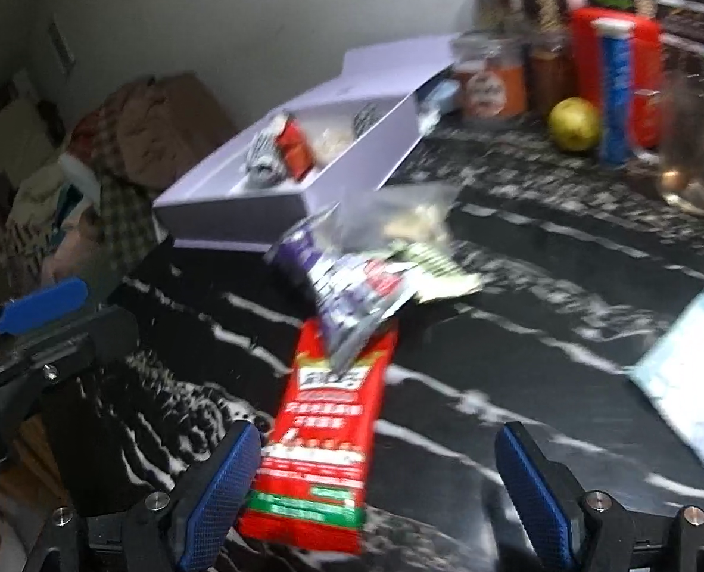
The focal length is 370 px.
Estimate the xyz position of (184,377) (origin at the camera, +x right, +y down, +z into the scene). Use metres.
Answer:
(-0.121, 0.062, 0.237)

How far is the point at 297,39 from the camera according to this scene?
27.17 inches

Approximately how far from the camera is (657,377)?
133 mm

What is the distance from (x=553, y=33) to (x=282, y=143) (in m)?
0.329

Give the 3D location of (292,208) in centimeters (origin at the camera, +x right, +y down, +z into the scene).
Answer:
(-4.4, -5.7, 26.6)

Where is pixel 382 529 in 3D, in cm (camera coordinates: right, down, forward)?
(1.2, 10.4, 13.3)

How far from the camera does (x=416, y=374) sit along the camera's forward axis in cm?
18.6

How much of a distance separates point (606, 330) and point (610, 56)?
238mm

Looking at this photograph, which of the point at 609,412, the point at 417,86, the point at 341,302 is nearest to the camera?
the point at 609,412

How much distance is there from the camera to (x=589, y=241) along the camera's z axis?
0.218 meters

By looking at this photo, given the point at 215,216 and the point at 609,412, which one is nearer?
the point at 609,412

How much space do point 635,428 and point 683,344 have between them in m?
0.063

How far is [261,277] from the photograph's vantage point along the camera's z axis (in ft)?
0.958

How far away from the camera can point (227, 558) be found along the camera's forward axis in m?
0.136

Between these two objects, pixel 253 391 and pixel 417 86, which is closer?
pixel 253 391

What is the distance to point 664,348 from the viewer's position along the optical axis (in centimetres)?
14.2

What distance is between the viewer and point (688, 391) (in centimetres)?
12.1

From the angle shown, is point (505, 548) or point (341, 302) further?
point (341, 302)

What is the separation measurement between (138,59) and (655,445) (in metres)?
1.590

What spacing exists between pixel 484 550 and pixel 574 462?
0.183ft

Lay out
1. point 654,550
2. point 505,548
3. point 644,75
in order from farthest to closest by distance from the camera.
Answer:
point 644,75 → point 505,548 → point 654,550

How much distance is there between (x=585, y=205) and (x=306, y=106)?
0.360m

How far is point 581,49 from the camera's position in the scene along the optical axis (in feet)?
0.874
